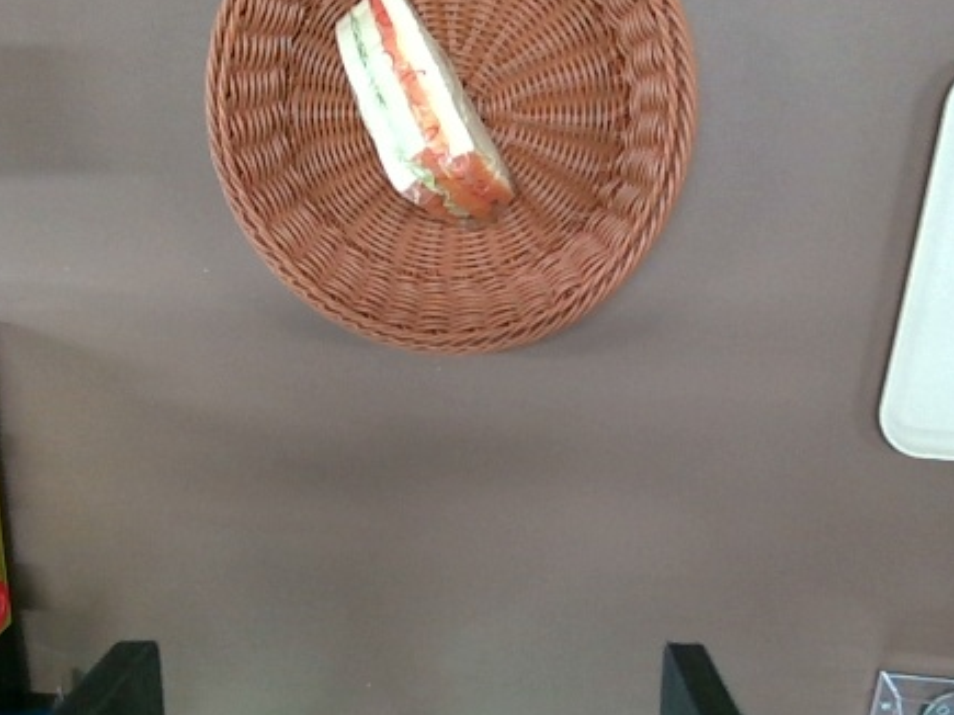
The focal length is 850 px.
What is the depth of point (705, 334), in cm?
58.5
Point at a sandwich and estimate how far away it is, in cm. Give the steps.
Position in the image: (415, 99)
Edges: (355, 6), (472, 219)
Size in pixels = √((472 − 355)² + (219 − 6)²) = 243 px
Real size ≈ 14.3 cm
Distance from the camera = focal length × real size ÷ size in pixels = 850 × 14.3 ÷ 243 = 50.0 cm
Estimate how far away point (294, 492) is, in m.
0.651
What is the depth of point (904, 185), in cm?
54.3
